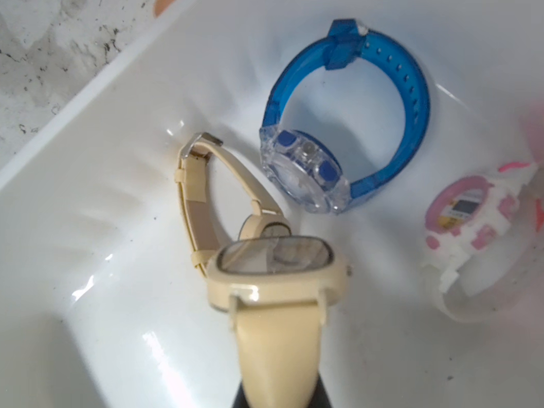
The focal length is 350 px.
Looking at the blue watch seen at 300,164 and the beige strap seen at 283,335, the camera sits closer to the beige strap.
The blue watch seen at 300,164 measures 7 cm across.
